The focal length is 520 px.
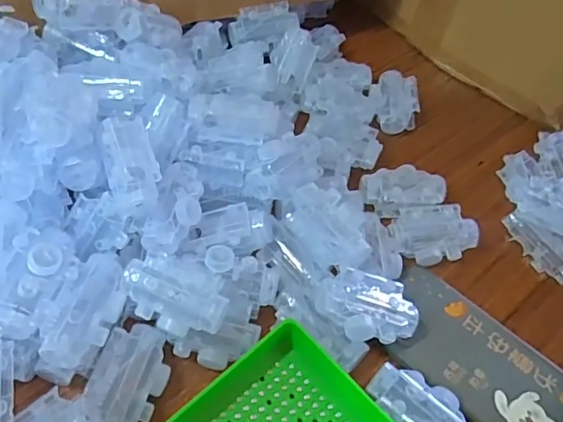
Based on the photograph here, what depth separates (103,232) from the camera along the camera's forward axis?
35.7 cm

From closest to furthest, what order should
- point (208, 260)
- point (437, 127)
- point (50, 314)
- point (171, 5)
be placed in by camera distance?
1. point (50, 314)
2. point (208, 260)
3. point (171, 5)
4. point (437, 127)

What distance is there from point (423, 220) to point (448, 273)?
0.159 ft

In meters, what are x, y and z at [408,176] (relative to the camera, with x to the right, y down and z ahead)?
(0.110, -0.031, 0.464)

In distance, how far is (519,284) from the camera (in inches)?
17.37

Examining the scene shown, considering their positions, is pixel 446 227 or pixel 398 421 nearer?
pixel 398 421

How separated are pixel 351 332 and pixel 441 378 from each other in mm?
76

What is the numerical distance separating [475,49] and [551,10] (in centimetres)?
7.9

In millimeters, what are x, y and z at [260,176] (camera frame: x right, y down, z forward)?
(-16, -26, 390)

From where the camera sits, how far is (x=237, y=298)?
36.4cm

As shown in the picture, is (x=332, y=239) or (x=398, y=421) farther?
(x=332, y=239)

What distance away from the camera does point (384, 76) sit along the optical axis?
0.534 meters

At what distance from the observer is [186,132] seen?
0.400m

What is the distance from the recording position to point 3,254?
31.3 cm

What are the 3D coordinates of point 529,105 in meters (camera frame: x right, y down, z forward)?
(0.252, -0.108, 0.546)

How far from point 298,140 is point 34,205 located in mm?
202

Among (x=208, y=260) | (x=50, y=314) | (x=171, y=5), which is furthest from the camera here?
(x=171, y=5)

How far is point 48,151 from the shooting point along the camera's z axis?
339mm

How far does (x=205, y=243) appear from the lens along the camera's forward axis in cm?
38.0

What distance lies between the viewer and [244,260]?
369mm

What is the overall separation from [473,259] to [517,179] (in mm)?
94

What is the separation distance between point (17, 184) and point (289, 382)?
0.221 m

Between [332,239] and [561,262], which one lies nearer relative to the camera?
[332,239]
